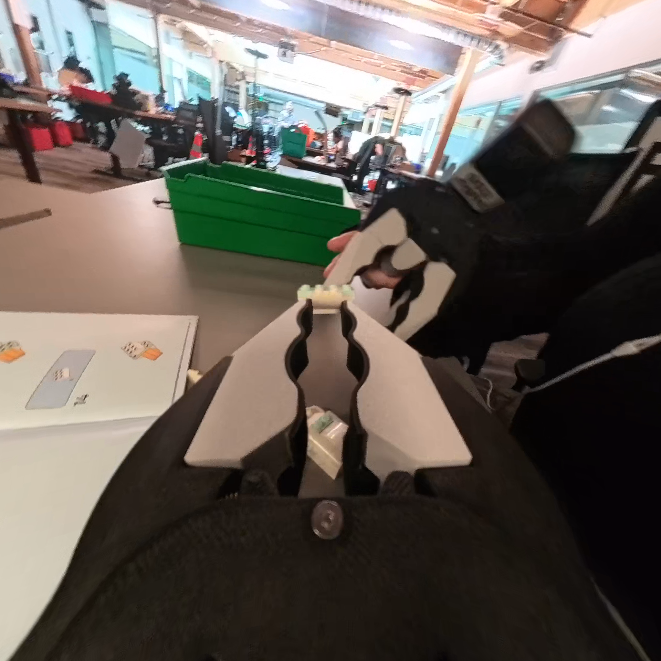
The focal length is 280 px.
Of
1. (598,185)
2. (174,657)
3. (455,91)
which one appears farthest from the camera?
(455,91)

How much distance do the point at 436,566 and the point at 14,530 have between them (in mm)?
174

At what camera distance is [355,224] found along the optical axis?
1.383ft

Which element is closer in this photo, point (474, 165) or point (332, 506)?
point (332, 506)

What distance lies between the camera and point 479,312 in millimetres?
352

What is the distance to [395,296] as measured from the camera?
27.8cm

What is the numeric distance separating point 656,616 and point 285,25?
674.5 cm

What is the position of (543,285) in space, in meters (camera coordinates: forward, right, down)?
(0.331, 0.254, -0.053)

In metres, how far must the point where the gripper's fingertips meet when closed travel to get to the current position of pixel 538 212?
0.836

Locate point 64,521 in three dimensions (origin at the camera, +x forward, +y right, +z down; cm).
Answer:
(12.4, -11.9, 8.5)

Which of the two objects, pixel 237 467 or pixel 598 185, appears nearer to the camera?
pixel 237 467

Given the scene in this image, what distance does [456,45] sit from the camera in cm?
463.6

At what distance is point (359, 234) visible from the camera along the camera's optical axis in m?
0.203

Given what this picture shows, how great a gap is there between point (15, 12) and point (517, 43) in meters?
7.604

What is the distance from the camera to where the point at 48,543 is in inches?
4.63

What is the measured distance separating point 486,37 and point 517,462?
6.631 meters

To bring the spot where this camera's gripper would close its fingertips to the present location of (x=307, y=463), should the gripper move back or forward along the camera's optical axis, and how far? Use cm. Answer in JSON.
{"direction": "forward", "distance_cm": 2.9}

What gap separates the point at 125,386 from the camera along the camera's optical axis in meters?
0.197

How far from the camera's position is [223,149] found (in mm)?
1936

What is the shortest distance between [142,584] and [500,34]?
6.852 m

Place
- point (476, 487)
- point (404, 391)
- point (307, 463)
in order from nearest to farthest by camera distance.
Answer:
point (476, 487), point (404, 391), point (307, 463)

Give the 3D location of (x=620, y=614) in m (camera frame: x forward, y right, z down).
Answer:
(0.147, 0.154, 0.151)

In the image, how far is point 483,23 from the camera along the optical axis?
14.093ft

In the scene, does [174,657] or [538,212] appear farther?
[538,212]

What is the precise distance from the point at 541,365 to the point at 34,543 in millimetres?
493

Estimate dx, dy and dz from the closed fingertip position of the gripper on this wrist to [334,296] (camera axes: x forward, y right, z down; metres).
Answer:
(-0.004, 0.002, -0.003)

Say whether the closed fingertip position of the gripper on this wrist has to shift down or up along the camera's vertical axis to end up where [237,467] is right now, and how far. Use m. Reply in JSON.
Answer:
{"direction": "down", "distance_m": 0.046}
